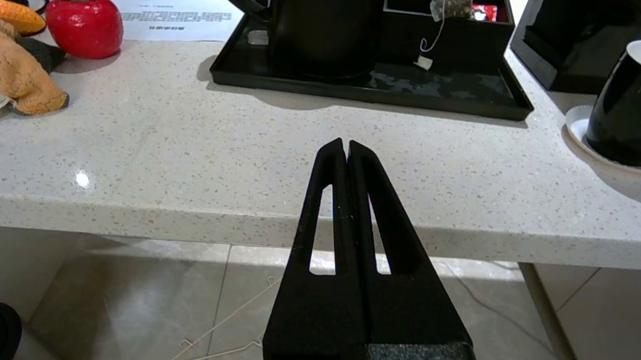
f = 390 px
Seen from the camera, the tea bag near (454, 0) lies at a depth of 45.9 centimetres.
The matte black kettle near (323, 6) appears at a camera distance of 40.2 centimetres.
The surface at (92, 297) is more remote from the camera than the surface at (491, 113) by 67.3 centimetres.
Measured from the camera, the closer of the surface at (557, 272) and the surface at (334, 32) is the surface at (334, 32).
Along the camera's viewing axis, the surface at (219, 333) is 106.2 centimetres out.
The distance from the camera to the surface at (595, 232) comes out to 32.1 centimetres.
